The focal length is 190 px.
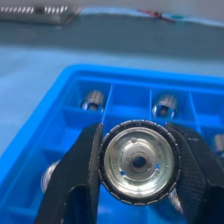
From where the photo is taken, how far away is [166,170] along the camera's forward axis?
0.271 feet

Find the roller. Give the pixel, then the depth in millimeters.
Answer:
(138, 162), 86 millimeters

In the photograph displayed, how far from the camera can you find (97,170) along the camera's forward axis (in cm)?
8.0

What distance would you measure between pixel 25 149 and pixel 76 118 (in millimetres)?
70

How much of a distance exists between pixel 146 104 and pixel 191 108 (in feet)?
0.18

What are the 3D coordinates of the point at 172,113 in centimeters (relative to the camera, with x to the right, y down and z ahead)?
(7.3, 0.3, 22.0)

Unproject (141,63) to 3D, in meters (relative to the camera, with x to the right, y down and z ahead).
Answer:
(0.058, -0.096, 0.363)

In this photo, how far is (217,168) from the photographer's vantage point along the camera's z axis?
62mm

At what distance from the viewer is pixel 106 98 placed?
0.782ft

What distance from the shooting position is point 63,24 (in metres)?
0.53

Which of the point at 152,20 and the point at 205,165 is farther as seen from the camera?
the point at 152,20

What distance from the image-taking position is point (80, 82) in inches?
9.32

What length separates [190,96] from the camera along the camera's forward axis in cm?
22.0

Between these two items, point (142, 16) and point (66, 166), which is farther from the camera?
point (142, 16)

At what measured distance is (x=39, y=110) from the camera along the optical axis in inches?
6.91

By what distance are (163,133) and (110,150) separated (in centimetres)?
2.6

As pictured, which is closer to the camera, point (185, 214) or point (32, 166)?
point (185, 214)

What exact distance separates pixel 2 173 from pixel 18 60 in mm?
298
